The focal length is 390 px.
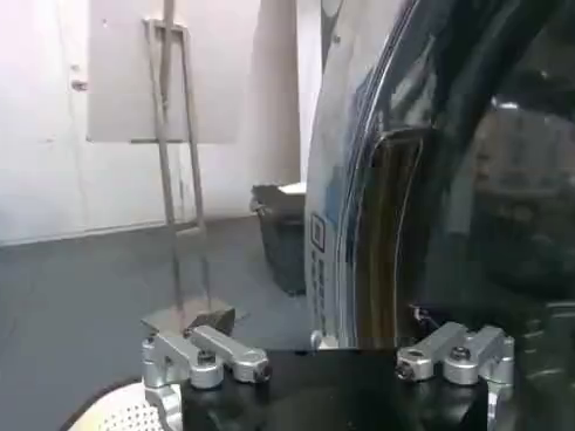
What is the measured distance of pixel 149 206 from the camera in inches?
111.23

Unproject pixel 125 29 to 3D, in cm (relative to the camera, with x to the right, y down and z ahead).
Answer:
(-48.4, -55.6, 118.8)

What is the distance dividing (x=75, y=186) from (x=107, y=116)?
5.377ft

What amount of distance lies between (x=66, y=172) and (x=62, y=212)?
26.3 centimetres

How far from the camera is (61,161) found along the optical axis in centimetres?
255.7

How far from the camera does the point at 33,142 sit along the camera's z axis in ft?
8.123

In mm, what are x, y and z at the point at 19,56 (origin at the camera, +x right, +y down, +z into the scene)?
(-1592, -941, 2374)

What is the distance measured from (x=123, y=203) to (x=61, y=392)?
1910mm

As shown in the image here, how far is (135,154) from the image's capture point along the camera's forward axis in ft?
9.006

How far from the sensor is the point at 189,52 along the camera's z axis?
1.304 meters

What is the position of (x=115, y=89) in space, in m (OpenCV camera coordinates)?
(-0.525, -0.384, 1.211)

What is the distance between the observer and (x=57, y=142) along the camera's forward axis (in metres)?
2.530

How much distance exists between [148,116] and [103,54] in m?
0.210

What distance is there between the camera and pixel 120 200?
2.741 m

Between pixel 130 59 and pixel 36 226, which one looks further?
pixel 36 226

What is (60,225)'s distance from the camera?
260.4 centimetres

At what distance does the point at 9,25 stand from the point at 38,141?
2.175 ft

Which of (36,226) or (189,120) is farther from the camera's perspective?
(36,226)

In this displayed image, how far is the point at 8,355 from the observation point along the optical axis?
1.190 m

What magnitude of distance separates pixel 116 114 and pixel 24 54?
1.686 metres
